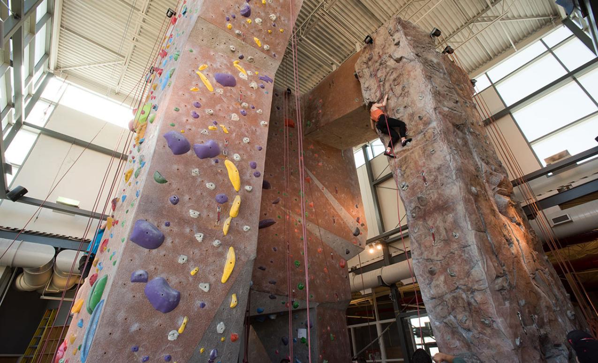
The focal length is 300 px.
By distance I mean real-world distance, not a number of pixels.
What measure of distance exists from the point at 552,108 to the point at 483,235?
569 centimetres

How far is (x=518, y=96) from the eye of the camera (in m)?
6.88

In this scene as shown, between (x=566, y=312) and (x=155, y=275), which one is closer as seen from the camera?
(x=155, y=275)

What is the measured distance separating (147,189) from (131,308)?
0.76 metres

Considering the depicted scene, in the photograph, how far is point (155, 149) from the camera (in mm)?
2209

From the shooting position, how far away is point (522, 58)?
7.25 meters

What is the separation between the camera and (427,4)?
6.71m

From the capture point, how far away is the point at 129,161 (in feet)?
9.21

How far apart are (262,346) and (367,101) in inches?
135

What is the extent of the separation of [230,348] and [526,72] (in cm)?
848

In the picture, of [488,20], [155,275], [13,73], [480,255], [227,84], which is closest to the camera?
[155,275]

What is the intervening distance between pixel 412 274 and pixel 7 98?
836cm

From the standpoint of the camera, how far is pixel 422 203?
2.92m

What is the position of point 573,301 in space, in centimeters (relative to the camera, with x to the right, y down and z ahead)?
(529, 231, 573)

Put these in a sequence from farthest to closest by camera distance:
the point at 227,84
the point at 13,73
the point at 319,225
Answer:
1. the point at 13,73
2. the point at 319,225
3. the point at 227,84

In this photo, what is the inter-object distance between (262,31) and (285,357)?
3.84 meters

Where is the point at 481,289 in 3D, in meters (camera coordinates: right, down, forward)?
(1.42, 0.84, 2.32)

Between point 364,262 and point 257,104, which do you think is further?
point 364,262

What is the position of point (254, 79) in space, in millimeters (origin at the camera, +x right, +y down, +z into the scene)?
(-473, -1085, 3160)

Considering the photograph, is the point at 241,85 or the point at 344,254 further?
the point at 344,254

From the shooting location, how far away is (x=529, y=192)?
18.3 ft

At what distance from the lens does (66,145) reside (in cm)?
739

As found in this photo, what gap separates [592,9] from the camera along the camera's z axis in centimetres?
247
